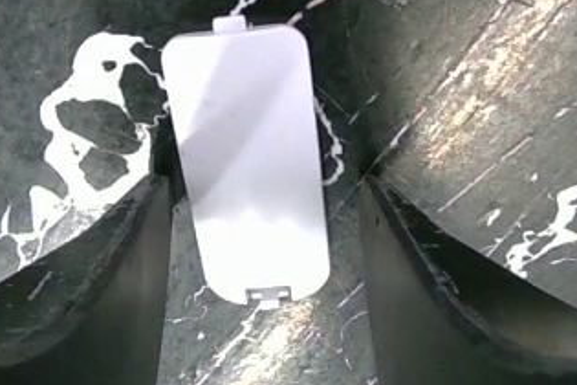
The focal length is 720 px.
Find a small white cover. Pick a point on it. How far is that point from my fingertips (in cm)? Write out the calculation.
Where the fingertips would meet: at (267, 196), depth ≈ 14.9 cm
Small white cover: at (248, 158), depth ≈ 14.0 cm
Forward = object depth - fingertip depth = 14.0 - 14.9 = -0.9 cm
Right of the fingertips ≈ -0.4 cm
Down from the fingertips ≈ -0.9 cm
Distance = √(forward² + right² + down²) = √((-0.9)² + (-0.4)² + (-0.9)²) = 1.3 cm
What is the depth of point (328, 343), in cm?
17.4
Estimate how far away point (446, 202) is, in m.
0.153
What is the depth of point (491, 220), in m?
0.155
